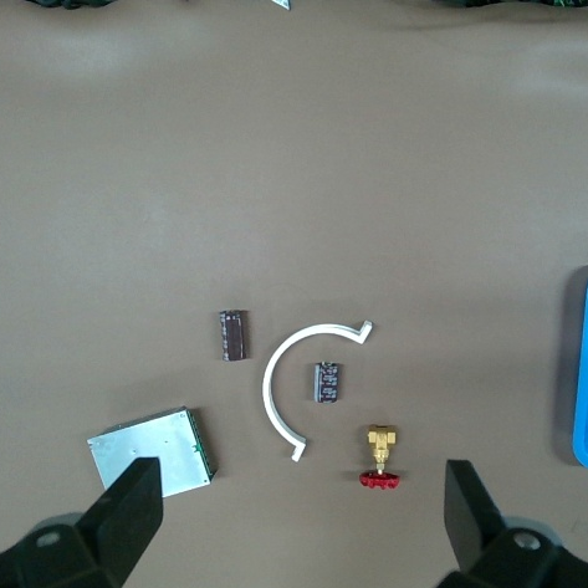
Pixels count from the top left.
**Question:** aim check on the small black capacitor at (327, 381), tolerance 2 inches
Answer yes or no.
**Answer:** No

**Question:** Does the extended centerline of the gripper come within 2 inches of the brown capacitor at (233, 335)? Answer yes or no.
**Answer:** No

**Question:** Please estimate how far the small black capacitor at (327, 381) lies ahead of the gripper tips along its pointing axis. Use inches.
**Answer:** Roughly 17.1 inches.

**Question:** Along the approach direction, how far is the brown capacitor at (233, 335) past the fingertips? Use inches.
**Answer:** 17.1 inches or so.

